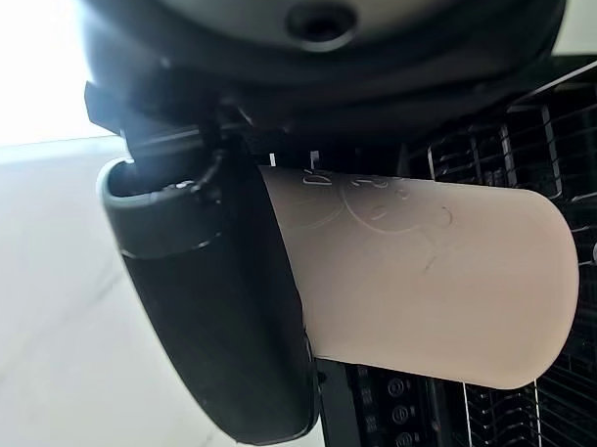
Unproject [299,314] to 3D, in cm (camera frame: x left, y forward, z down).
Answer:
(0.0, 8.0, 2.5)

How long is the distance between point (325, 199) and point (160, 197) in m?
0.048

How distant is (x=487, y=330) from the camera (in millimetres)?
84

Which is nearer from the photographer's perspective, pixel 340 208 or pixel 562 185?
pixel 340 208

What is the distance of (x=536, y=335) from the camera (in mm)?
84

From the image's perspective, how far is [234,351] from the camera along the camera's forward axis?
68 millimetres

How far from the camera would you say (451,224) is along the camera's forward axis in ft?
0.283

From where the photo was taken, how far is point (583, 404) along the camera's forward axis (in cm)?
33.3

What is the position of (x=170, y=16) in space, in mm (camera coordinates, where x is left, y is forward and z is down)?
(18, 44, -30)

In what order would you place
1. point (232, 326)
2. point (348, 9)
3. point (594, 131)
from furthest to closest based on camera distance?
point (594, 131) > point (232, 326) > point (348, 9)

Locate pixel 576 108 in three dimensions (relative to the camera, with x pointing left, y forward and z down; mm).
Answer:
(-282, 302, -117)

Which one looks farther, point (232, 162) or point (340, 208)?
point (340, 208)

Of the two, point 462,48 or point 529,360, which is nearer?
point 462,48

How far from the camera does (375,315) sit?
8.3 cm

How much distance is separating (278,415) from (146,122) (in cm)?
7.6

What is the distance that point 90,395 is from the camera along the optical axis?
47.0 cm

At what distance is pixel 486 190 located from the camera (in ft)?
0.310

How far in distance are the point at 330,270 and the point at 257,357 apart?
3.0cm

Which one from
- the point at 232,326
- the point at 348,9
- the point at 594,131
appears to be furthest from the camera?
the point at 594,131

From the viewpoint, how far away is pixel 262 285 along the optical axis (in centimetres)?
6.6

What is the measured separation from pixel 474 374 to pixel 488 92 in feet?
0.252

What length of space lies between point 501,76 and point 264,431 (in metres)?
0.097

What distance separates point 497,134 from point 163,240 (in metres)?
0.353
